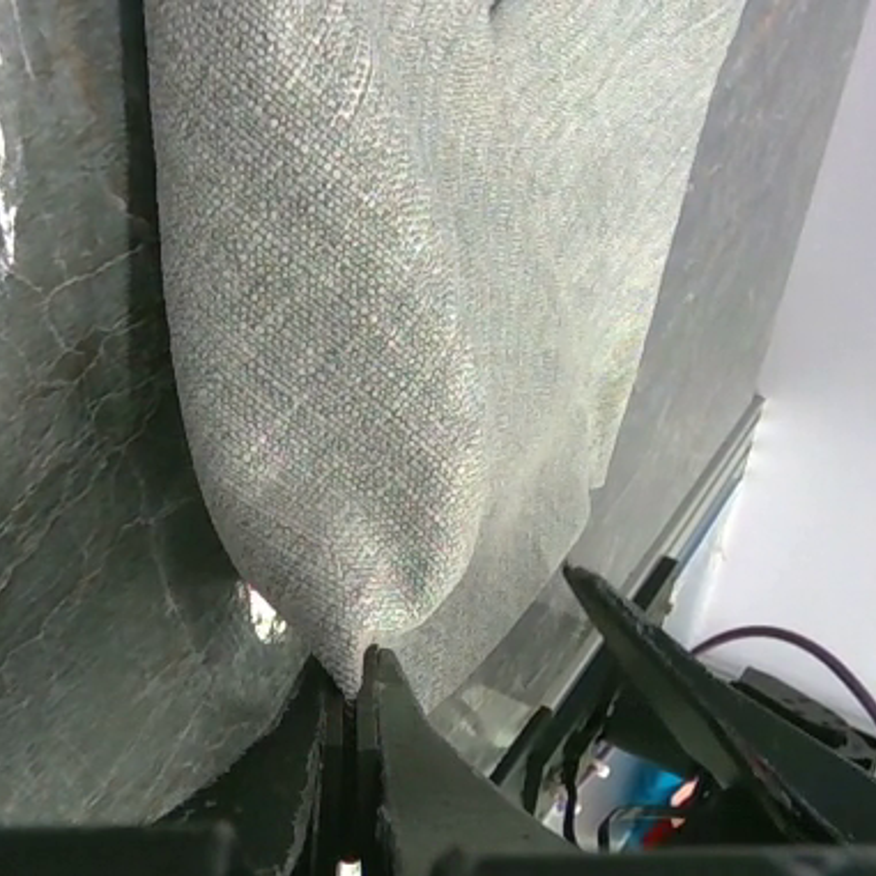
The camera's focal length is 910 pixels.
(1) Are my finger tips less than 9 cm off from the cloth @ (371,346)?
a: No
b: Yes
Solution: b
